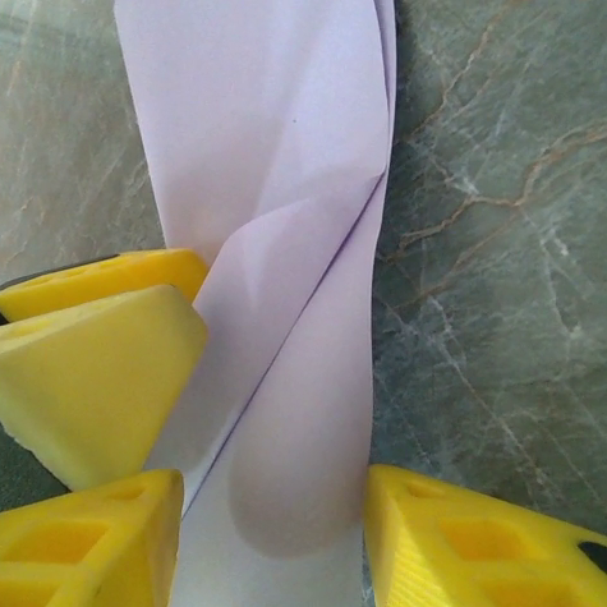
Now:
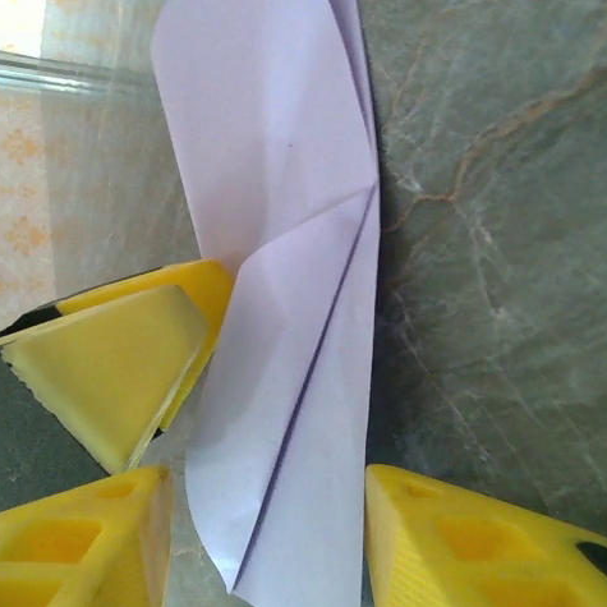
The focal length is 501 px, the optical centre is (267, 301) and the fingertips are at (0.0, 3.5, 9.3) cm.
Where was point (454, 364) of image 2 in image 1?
[508, 382]
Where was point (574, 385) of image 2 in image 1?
out of view
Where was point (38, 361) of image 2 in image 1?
[10, 384]
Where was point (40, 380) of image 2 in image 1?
[12, 408]
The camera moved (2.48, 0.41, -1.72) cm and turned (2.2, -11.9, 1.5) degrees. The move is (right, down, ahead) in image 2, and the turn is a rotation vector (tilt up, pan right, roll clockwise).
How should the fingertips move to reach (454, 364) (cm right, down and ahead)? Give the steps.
Match in image 1: (508, 382)
Lens distortion: small
With the camera's turn undone = (508, 382) rotated by (-2.2, 11.9, -1.5) degrees = (658, 406)
Parallax in x = 658 - 454 = 204 px
Pixels from centre = 658 - 267 = 391 px
Depth = (focal length * move right - pixels from centre * move ahead) / parallax = (501 * 2.48 - 391 * (-1.72)) / 204 = (1242.48 - (-672.52)) / 204 = 1915 / 204 = 9.4 cm
Right of the camera = (x - centre x) * depth / focal length = (454 - 267) * 9.4 / 501 = 3.5 cm
Down from the camera = (y - centre y) * depth / focal length = (364 - 301) * 9.4 / 501 = 1.2 cm
Offset = (right, down, depth) - fingertips = (3.5, 1.2, 9.4) - (0.0, 3.5, 9.3) = (3.5, -2.3, 0.1) cm
Between the fingers? no
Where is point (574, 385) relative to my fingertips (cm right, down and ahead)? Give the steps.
Match in image 1: out of view, so can't triangulate
Depth ~ 7.4 cm
Right of the camera = (x - centre x) * depth / focal length = (574 - 267) * 7.4 / 501 = 4.5 cm
Down from the camera = (y - centre y) * depth / focal length = (385 - 301) * 7.4 / 501 = 1.2 cm
Offset = (right, down, depth) - fingertips = (4.5, 1.2, 7.4) - (0.0, 3.5, 9.3) = (4.5, -2.3, -1.9) cm
Between the fingers? no
